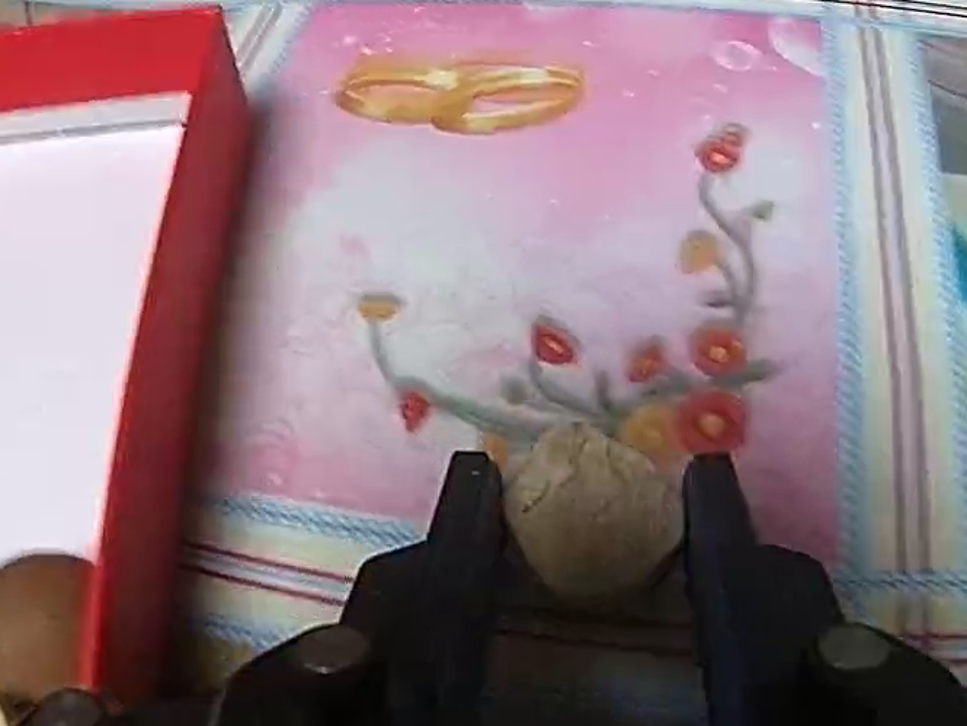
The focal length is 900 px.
In the comparison between the red tray and the pale beige round slice, the closer to the camera is the pale beige round slice.
Side to side, the width of the pale beige round slice is about 2.3 centimeters.
Comparing how far the brown round fruit and the patterned tablecloth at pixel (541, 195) are from the camera, the nearer is the brown round fruit.
